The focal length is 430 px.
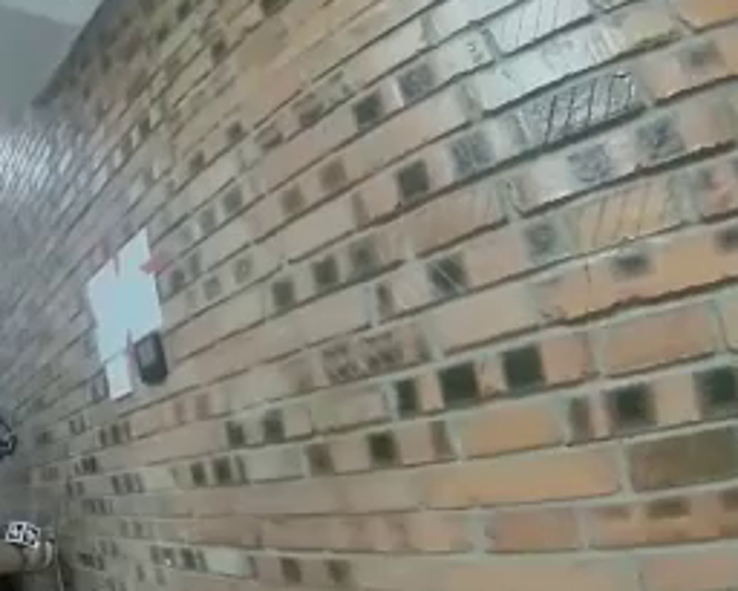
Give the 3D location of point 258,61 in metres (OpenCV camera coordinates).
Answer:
(-0.169, -0.387, 0.688)

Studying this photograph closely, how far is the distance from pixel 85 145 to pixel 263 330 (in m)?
0.814

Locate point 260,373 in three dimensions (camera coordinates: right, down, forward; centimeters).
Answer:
(-16.6, 11.7, 65.0)

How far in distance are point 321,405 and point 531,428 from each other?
282mm

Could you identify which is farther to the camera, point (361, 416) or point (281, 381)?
point (281, 381)

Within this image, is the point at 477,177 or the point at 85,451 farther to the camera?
the point at 85,451

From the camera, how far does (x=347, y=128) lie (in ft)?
1.949

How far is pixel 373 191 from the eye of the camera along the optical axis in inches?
22.38

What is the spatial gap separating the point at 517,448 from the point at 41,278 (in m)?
1.377

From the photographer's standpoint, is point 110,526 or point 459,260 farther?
point 110,526

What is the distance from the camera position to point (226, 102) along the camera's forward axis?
72.3 cm

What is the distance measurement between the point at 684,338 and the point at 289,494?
552 mm

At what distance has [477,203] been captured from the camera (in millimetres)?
500

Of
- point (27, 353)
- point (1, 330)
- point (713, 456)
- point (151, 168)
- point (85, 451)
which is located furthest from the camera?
point (1, 330)

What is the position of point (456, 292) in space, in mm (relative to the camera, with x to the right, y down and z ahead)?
(100, -5, 503)

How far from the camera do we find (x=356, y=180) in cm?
58.3

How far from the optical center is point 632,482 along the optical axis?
1.274 feet

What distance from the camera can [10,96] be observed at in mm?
1187

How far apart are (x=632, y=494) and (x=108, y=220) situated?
109.1 cm

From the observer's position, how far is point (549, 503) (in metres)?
0.427

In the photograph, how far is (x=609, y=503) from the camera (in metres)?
0.396

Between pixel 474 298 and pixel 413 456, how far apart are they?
0.671 feet

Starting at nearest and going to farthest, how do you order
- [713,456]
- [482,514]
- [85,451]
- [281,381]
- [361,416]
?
[713,456], [482,514], [361,416], [281,381], [85,451]
